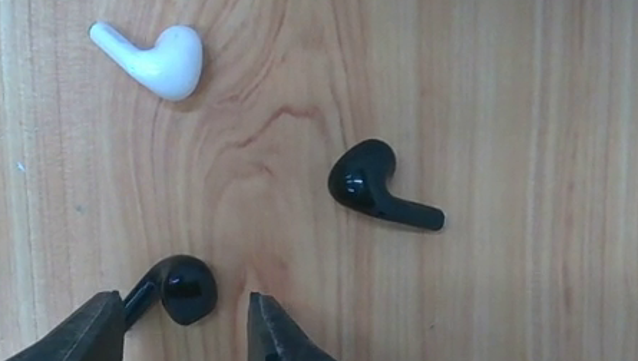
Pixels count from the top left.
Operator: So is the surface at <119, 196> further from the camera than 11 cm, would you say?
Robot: yes
